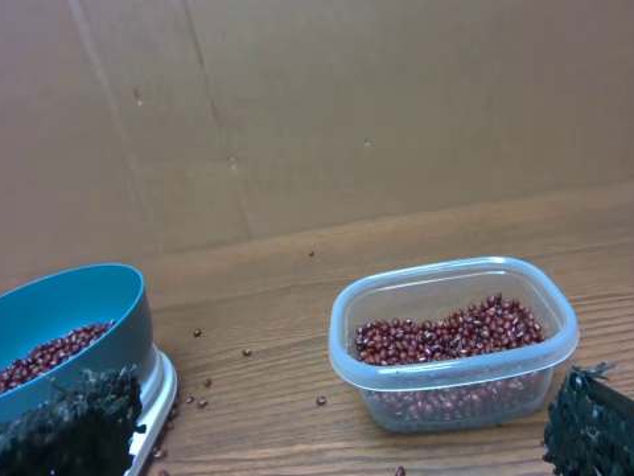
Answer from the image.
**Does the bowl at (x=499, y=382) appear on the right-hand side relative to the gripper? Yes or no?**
Yes

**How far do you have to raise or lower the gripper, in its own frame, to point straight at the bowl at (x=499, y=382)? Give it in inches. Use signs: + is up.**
-4.6

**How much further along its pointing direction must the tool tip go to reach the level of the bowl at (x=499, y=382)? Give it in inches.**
5.0

